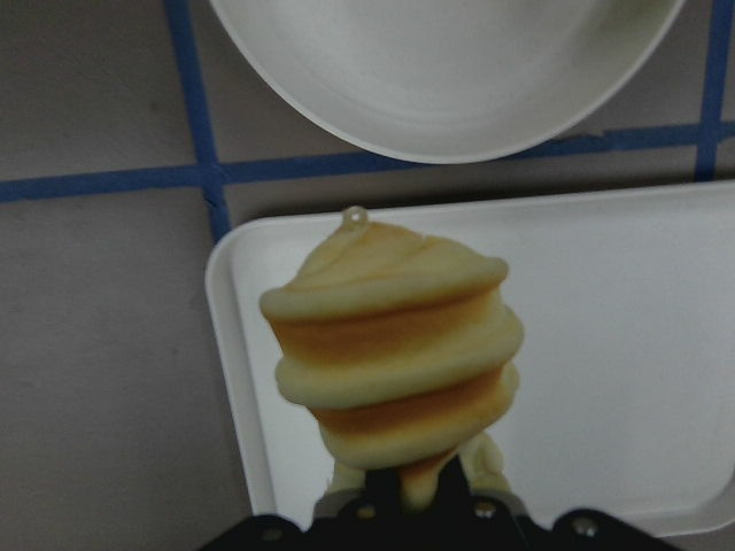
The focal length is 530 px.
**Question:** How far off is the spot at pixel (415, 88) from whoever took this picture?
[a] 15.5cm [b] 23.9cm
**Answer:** [b]

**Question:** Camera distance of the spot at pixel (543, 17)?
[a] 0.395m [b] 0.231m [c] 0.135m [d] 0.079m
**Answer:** [b]

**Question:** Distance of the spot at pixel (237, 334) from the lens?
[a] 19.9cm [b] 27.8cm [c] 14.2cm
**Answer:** [b]

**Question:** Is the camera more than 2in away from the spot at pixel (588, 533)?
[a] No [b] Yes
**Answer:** [b]

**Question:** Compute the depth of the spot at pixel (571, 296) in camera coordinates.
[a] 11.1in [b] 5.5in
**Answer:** [a]

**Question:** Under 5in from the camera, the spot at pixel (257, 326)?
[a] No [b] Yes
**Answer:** [a]

